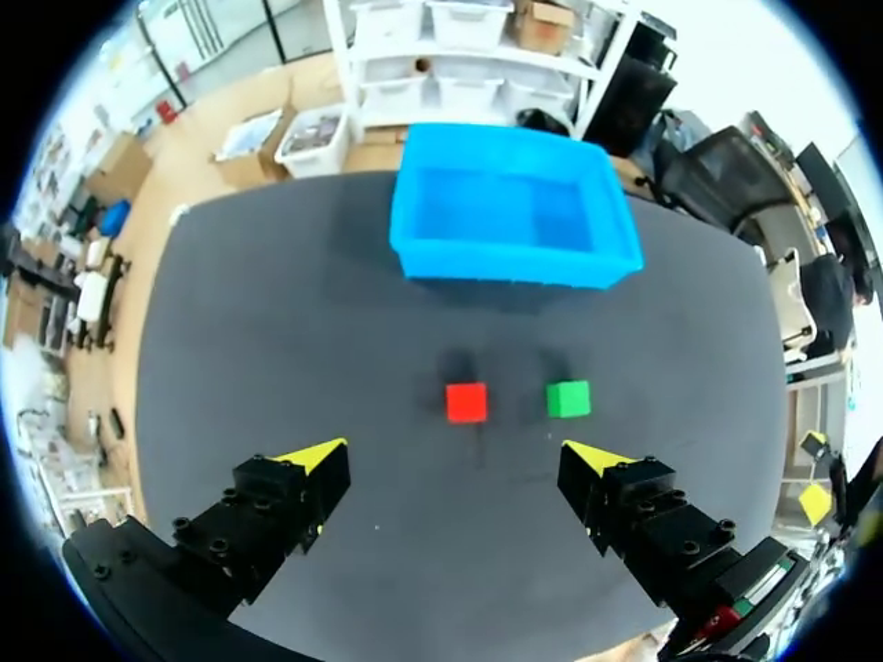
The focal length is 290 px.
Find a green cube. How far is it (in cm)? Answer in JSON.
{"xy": [567, 400], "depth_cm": 23.6}
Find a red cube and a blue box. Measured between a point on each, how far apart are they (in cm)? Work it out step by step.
Red cube: at (467, 402), depth ≈ 23.0 cm
Blue box: at (497, 261), depth ≈ 24.3 cm
Gap in the image plane ≈ 12.1 cm
Depth gap = 24.3 − 23.0 = 1.3 cm
Total distance = √(gap in the image plane² + depth gap²) = √(12.1² + 1.3²) = 12.2 cm
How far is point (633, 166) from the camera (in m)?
1.307
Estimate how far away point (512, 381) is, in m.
0.266
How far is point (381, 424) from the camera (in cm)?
24.9
